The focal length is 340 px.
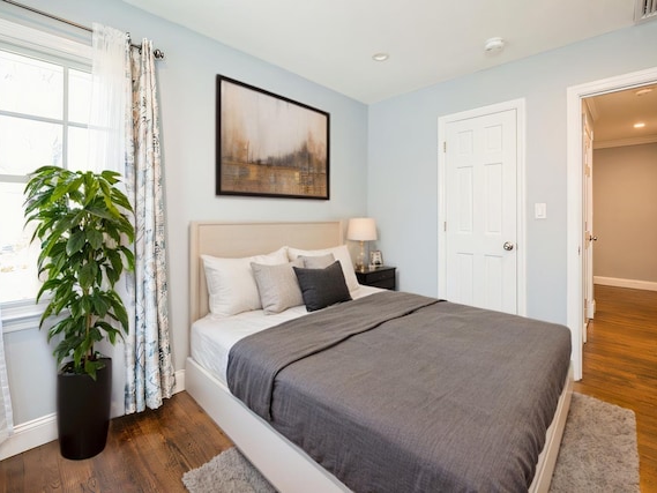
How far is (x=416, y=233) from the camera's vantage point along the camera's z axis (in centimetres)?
367

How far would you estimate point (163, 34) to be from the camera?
241 centimetres

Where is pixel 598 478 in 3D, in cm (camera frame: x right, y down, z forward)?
(129, 111, 158)

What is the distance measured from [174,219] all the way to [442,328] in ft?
6.46

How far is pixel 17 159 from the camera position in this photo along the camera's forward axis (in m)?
1.96

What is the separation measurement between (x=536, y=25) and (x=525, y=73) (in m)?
0.52

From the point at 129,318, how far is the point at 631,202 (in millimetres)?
7269

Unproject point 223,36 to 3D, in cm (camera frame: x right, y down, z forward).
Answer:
(-78, -158, 262)

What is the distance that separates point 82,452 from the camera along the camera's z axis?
1.86 metres

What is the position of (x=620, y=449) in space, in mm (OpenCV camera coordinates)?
(1568, 1089, 1770)

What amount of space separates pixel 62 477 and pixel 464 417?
76.0 inches

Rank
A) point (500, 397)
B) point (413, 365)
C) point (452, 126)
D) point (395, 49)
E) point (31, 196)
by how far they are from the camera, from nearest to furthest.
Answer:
point (500, 397) → point (413, 365) → point (31, 196) → point (395, 49) → point (452, 126)

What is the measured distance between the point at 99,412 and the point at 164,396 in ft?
1.52

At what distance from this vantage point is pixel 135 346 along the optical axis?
2194 millimetres

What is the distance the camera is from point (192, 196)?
2.61 m

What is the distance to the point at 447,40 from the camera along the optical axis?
8.51 feet

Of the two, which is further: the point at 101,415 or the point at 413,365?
the point at 101,415

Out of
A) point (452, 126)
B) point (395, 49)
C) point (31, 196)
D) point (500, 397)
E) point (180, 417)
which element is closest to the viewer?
point (500, 397)

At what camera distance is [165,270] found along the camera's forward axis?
236 cm

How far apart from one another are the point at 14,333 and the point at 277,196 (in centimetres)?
196

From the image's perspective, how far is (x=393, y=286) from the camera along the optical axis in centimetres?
383

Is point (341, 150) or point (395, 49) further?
point (341, 150)
